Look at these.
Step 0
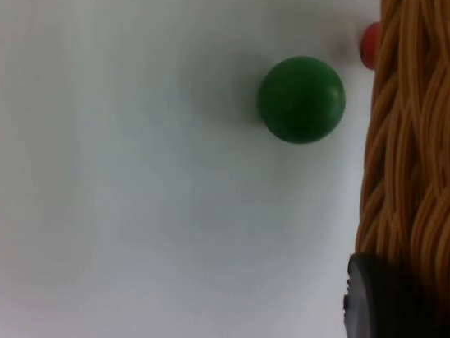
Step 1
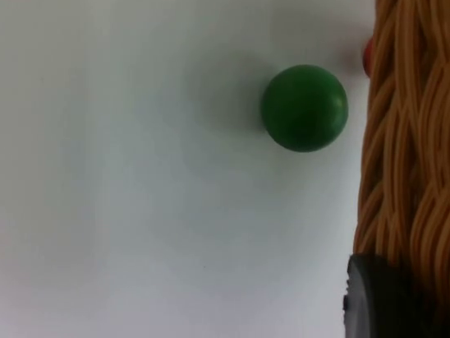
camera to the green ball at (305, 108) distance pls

The depth is 0.254 m.

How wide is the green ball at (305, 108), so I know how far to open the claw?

About 0.045 m across.

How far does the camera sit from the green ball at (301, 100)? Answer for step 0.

That's 0.254 m.

